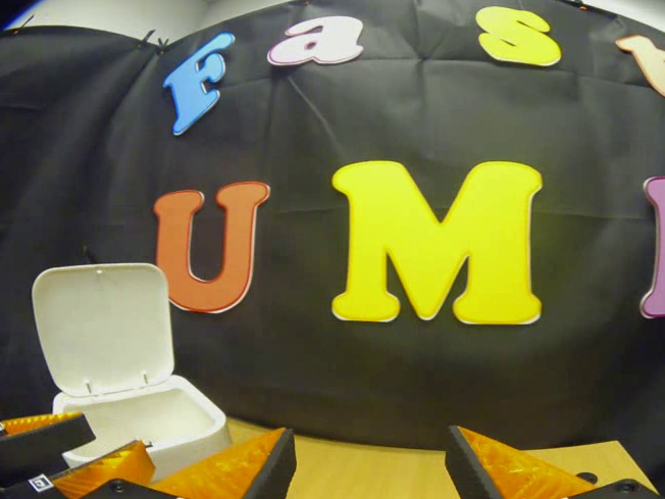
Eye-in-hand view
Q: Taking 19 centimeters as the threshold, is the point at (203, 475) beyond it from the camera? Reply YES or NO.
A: NO.
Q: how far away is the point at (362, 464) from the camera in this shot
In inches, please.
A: Maybe 21.4 inches.
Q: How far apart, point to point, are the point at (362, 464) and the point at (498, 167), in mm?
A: ~734 millimeters
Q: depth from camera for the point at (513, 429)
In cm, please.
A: The depth is 49.6 centimeters.
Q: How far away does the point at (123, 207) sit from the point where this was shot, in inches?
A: 32.2 inches or so.
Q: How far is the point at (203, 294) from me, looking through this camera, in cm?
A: Depth: 71.5 centimeters.
